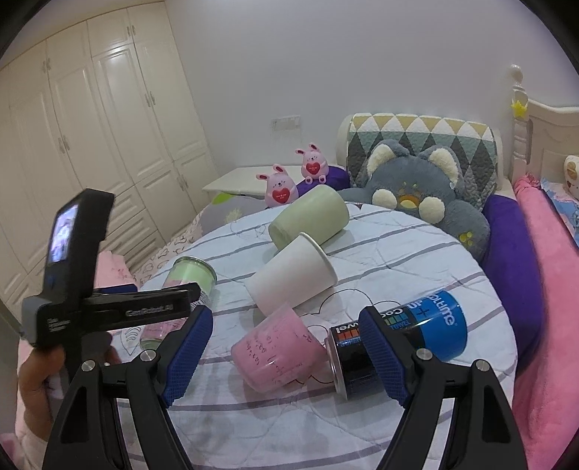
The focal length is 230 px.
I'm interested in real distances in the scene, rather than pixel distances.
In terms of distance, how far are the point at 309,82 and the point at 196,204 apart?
1.475m

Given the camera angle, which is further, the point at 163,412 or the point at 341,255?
the point at 341,255

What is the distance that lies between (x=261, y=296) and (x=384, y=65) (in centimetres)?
112.9

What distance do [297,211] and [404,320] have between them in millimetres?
215

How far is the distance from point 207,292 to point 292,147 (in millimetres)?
1349

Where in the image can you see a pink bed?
(549, 255)

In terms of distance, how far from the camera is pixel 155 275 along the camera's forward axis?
15.30 inches

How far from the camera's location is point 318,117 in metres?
1.194

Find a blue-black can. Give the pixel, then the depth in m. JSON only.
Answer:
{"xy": [442, 328], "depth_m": 0.133}

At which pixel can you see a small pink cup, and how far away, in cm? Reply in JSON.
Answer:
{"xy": [277, 348], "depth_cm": 16.5}

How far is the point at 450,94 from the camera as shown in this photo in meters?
0.672

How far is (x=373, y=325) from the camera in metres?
0.096

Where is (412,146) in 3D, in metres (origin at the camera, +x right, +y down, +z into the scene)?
(0.493, -0.359, 0.775)

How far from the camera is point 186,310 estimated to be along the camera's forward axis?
0.150 metres

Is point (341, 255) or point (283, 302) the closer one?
point (283, 302)

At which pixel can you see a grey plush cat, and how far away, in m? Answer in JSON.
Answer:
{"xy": [419, 196], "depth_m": 0.697}

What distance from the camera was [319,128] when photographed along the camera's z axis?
124.1cm

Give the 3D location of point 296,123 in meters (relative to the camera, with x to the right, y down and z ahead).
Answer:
(0.046, -0.696, 1.312)

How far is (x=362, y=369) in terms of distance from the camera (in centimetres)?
13.3

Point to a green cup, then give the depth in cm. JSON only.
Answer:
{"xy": [309, 218], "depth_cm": 31.8}

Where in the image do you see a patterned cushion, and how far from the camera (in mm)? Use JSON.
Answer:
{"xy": [419, 133], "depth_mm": 764}

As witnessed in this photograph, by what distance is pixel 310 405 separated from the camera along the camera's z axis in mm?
161
